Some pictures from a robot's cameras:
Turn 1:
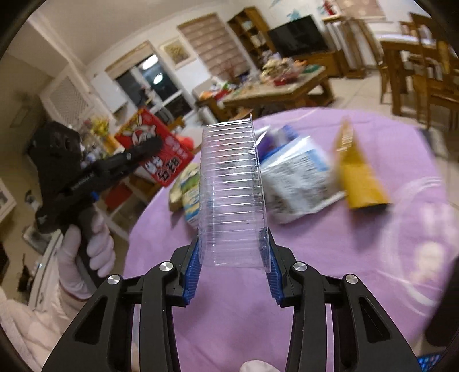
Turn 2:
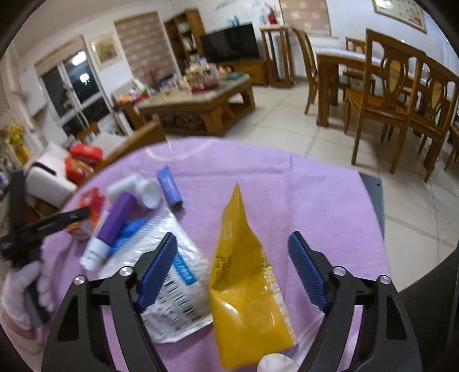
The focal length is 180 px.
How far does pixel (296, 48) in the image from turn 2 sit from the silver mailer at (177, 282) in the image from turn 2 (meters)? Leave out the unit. 3.447
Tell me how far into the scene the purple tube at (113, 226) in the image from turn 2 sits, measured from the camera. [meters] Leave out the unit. 0.161
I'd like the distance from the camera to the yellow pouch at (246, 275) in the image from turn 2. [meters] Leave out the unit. 0.115
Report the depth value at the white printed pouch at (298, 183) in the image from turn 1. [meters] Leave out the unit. 0.198
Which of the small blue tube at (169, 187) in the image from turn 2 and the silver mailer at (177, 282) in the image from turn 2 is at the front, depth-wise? silver mailer
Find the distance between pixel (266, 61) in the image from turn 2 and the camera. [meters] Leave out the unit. 2.331
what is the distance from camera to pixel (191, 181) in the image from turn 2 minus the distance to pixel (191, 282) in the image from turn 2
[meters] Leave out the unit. 0.124
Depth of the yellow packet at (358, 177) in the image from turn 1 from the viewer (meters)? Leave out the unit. 0.161
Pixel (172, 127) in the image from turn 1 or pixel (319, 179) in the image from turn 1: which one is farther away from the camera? pixel (172, 127) in the image from turn 1
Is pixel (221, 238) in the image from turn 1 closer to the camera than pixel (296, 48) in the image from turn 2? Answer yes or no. Yes
